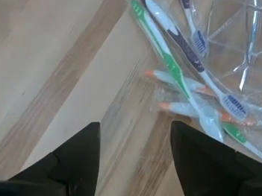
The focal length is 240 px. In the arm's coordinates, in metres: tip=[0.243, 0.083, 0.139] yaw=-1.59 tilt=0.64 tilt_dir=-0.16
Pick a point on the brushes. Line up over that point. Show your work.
Brushes: at (186, 49)
Going straight down, the gripper lands at: (111, 145)
Gap right in the picture ≈ 0.084 m
Gap up in the picture ≈ 0.108 m
Picture right, in the arm's axes = (cos(yaw), sin(yaw)) = (cos(-1.59), sin(-1.59)) = (-0.019, -1.000)
Picture up, in the arm's axes = (-sin(yaw), cos(yaw)) = (1.000, -0.019)
Move = gap right · picture right + gap up · picture up = 0.084 · (-0.019, -1.000) + 0.108 · (1.000, -0.019) = (0.106, -0.086) m
Target = tip + move = (0.243, 0.083) + (0.106, -0.086) = (0.349, -0.003) m
Length of the move = √(0.106² + (-0.086)²) = 0.136 m
Already lined up (within 0.02 m)? 0.136 ≥ 0.02, so no
